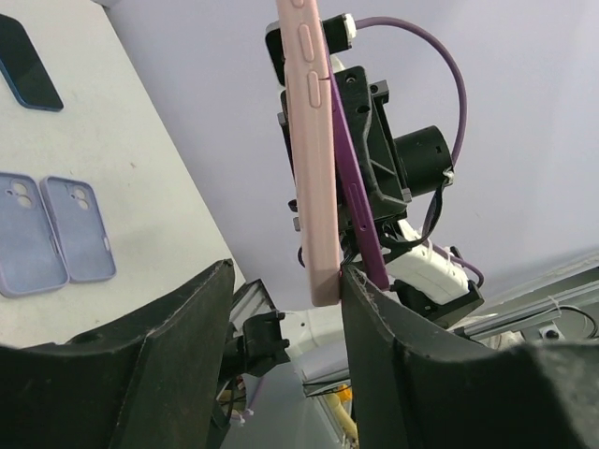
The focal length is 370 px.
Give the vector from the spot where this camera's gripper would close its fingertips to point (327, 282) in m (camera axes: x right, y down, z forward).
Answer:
(0.016, 0.004, -0.009)

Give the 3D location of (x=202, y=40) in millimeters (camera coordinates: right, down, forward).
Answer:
(-216, -428, 830)

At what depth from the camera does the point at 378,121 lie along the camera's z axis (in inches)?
9.58

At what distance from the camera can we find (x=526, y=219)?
818 mm

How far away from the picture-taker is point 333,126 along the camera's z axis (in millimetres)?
147

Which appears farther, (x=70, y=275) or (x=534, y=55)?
(x=534, y=55)

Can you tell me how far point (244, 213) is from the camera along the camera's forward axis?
89.5cm

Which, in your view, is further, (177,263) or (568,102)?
(568,102)

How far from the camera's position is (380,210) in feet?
0.698

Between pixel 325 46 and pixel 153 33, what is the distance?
0.897 meters

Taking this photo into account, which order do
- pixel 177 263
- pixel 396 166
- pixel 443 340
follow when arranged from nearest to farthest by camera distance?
1. pixel 443 340
2. pixel 396 166
3. pixel 177 263

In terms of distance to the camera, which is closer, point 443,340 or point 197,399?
point 443,340

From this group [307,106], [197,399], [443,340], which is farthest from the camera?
[307,106]

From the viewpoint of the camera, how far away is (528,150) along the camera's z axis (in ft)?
2.571

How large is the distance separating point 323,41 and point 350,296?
0.277 feet

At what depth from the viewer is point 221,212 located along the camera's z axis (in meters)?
0.903

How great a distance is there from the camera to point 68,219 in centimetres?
48.8

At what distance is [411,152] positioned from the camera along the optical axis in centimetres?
30.6

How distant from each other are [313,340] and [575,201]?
0.663m

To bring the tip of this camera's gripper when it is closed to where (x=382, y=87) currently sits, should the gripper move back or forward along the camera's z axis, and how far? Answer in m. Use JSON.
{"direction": "forward", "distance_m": 0.103}

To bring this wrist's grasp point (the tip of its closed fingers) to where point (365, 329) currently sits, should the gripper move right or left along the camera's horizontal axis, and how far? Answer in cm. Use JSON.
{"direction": "right", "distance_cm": 2.2}

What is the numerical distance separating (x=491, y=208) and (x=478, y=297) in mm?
389

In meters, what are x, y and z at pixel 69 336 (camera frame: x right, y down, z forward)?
(-0.267, 0.126, 0.427)

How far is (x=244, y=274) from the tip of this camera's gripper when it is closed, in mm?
800

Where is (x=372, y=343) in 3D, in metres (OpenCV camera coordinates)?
(0.017, 0.026, 0.083)

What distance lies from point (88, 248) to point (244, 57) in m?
0.548

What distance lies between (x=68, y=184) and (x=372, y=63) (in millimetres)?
630
